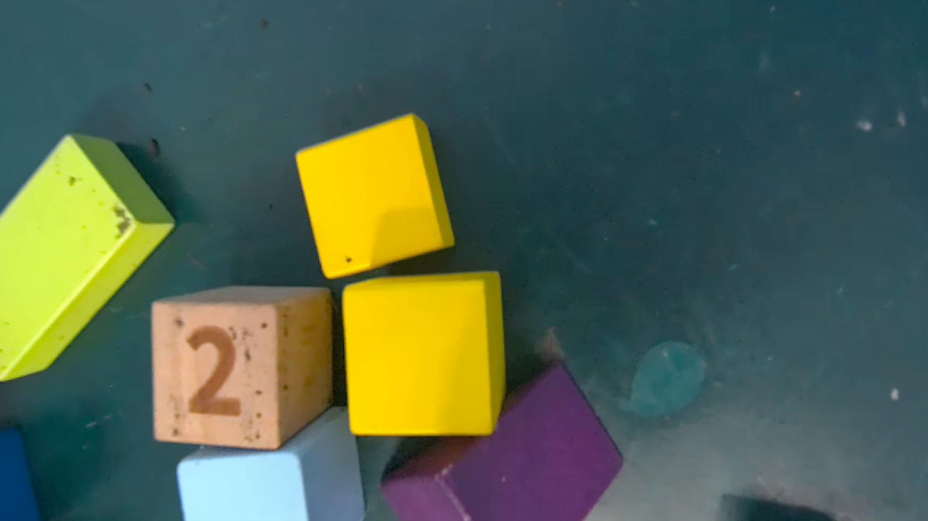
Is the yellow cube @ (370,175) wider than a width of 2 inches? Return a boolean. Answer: False
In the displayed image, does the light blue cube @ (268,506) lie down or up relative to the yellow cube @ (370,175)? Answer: down
